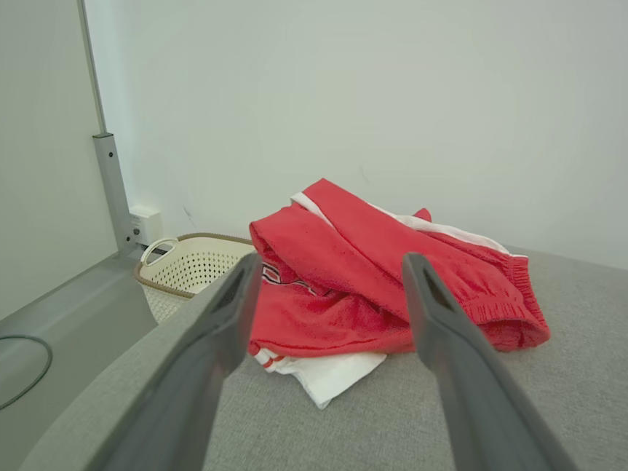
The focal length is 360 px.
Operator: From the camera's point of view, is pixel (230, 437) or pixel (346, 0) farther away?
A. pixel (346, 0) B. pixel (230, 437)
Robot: A. pixel (346, 0)
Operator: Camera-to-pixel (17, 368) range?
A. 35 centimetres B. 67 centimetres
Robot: B. 67 centimetres
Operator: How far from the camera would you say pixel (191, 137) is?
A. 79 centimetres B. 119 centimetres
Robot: A. 79 centimetres
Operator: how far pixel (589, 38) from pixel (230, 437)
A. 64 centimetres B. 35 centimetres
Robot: A. 64 centimetres
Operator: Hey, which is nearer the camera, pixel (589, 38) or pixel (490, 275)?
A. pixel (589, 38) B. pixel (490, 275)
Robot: B. pixel (490, 275)
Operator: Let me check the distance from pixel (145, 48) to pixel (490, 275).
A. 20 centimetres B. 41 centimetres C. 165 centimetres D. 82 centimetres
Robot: D. 82 centimetres
